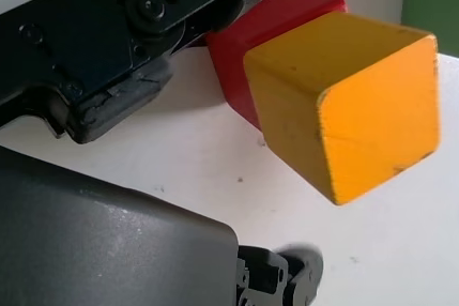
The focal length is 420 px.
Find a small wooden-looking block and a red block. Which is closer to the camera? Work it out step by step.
Small wooden-looking block: pixel (345, 86), depth ≈ 11.4 cm
Red block: pixel (290, 6), depth ≈ 17.0 cm
Depths: 11.4 < 17.0
Closer: small wooden-looking block
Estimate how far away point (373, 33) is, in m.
0.131
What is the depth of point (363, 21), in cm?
14.1
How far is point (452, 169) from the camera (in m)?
0.283
